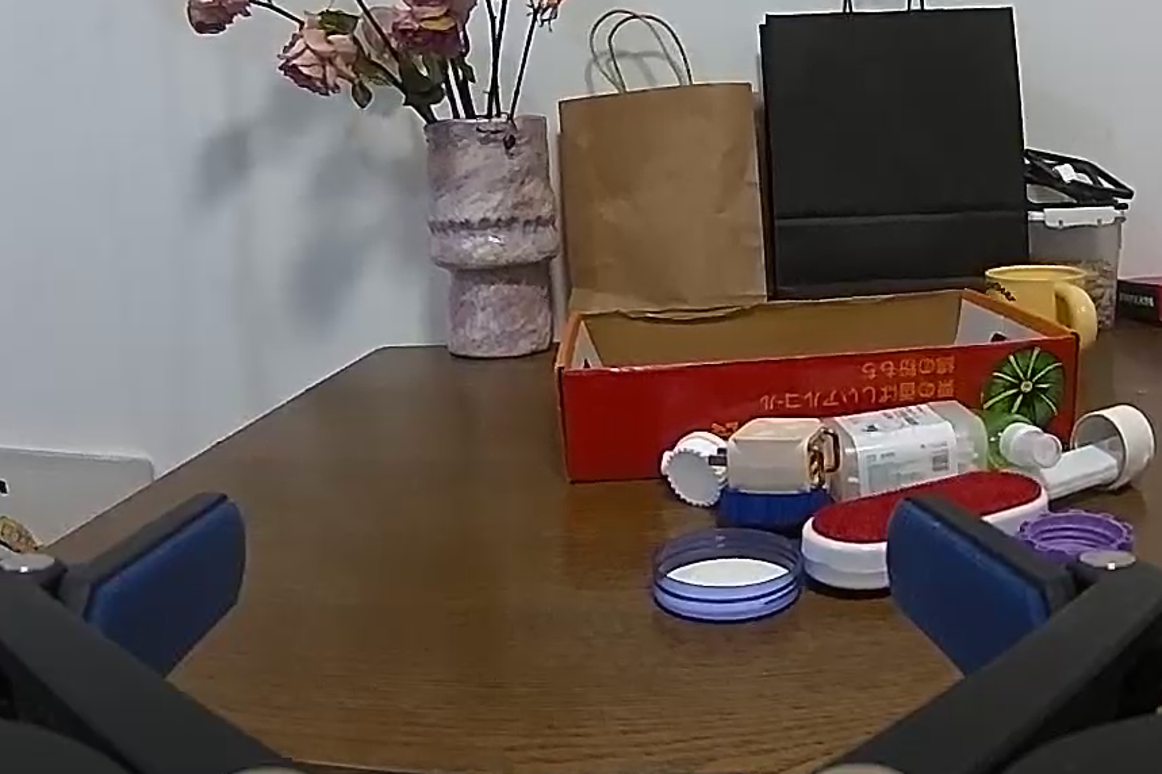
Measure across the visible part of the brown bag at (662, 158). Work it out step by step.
Actual size ≈ 20.3 cm
Edges: (561, 164), (756, 153)
Size in pixels = sqrt((756 - 561)^2 + (164 - 153)^2) = 195 px
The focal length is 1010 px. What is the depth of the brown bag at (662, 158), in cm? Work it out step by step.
Depth = focal length * actual size / size in pixels = 1010 * 20.3 / 195 = 105.1 cm
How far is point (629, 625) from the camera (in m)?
0.401
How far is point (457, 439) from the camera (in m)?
0.701
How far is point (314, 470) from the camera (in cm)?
64.4
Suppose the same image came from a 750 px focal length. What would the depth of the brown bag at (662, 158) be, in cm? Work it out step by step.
Depth = focal length * actual size / size in pixels = 750 * 20.3 / 195 = 78.1 cm
